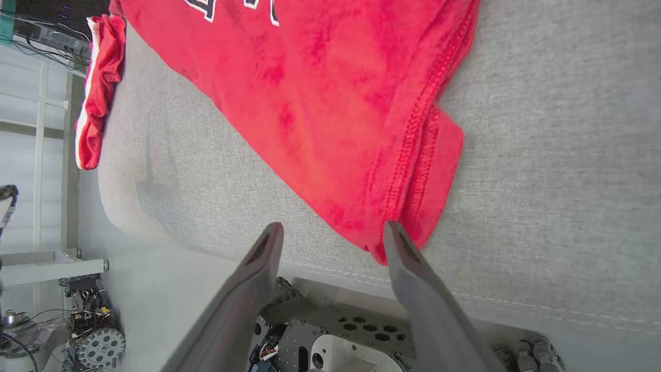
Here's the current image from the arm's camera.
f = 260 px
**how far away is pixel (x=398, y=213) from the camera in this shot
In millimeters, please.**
121 mm

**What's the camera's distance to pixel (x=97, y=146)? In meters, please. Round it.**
0.42 m

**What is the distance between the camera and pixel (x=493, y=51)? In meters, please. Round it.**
0.11 m

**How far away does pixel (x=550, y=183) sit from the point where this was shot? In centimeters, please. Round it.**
10 cm

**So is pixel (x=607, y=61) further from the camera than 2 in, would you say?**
yep

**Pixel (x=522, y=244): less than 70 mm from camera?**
nope

